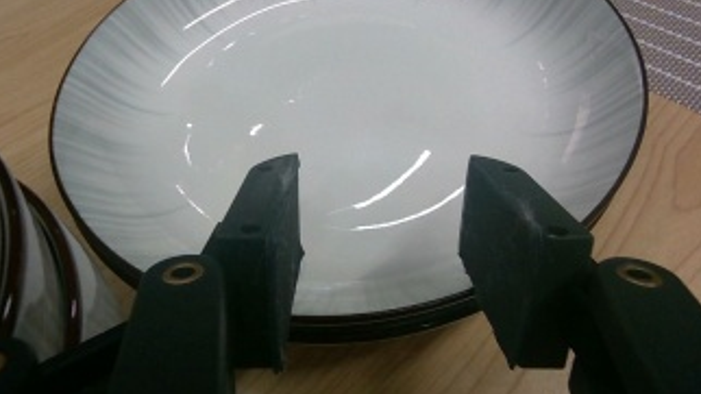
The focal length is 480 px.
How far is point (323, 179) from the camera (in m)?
0.158
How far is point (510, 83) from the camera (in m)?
0.170
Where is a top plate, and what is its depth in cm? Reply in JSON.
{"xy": [386, 46], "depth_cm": 19.1}
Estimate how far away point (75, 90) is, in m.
0.154
